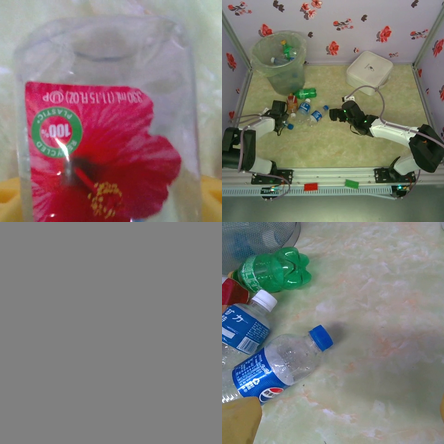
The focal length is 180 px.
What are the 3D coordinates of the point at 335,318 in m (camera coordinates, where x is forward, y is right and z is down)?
(0.261, 0.004, -0.021)

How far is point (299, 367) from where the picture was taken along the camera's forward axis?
206mm

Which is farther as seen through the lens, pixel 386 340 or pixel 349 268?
pixel 349 268

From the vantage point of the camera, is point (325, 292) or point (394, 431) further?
point (325, 292)

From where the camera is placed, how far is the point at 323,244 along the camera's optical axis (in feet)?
1.13

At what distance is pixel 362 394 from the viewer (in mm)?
203

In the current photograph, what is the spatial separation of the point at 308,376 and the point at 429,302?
183mm

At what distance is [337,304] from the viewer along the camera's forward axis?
27.0 centimetres

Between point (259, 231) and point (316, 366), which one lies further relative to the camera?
point (259, 231)

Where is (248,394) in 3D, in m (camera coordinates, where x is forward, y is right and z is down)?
(0.196, -0.089, 0.065)

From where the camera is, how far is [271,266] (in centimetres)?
27.4

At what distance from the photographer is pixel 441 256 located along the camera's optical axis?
24.4 centimetres

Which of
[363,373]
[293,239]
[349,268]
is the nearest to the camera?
[363,373]

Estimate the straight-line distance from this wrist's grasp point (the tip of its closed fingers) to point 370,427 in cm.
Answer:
11.7

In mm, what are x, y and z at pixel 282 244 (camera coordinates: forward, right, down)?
(351, -96, -169)

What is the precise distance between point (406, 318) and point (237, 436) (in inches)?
8.15

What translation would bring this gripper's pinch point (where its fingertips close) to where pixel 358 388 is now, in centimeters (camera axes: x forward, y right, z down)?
(11.5, 2.1, 2.8)

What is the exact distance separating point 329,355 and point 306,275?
0.13 m

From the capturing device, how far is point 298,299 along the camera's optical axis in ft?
1.00

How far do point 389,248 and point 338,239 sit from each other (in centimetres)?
10.3

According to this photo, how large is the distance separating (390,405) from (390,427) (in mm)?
21

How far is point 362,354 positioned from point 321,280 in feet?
0.49

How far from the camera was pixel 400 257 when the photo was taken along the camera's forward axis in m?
0.27

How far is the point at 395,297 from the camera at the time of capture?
0.24 m

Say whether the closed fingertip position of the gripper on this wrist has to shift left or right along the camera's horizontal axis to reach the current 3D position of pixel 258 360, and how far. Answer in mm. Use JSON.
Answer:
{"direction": "left", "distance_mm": 90}

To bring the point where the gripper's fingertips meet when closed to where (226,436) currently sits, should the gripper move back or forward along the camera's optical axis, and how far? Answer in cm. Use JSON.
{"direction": "back", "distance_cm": 1.9}

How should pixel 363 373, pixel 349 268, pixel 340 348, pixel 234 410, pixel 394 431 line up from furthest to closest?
1. pixel 349 268
2. pixel 340 348
3. pixel 363 373
4. pixel 394 431
5. pixel 234 410
